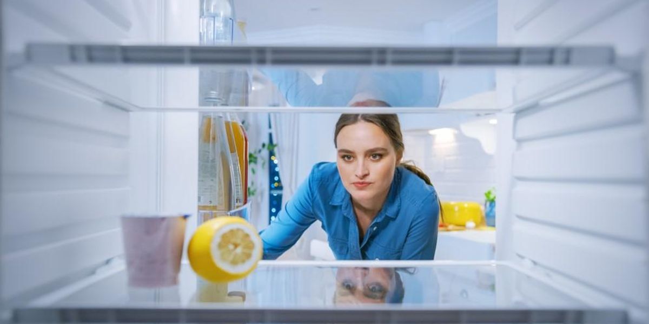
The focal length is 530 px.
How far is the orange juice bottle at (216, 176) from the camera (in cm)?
114.6
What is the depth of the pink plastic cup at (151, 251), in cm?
70.8
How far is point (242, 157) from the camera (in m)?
1.187
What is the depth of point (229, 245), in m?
0.744
